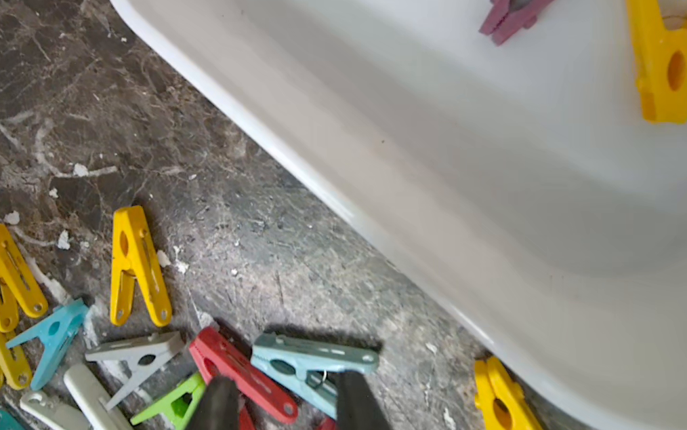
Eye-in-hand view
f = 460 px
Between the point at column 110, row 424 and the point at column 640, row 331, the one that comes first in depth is the point at column 640, row 331.
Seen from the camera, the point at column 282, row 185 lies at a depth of 0.20 metres.
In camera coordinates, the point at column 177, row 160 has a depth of 0.21 metres.
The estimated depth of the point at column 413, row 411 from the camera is 0.21 metres.
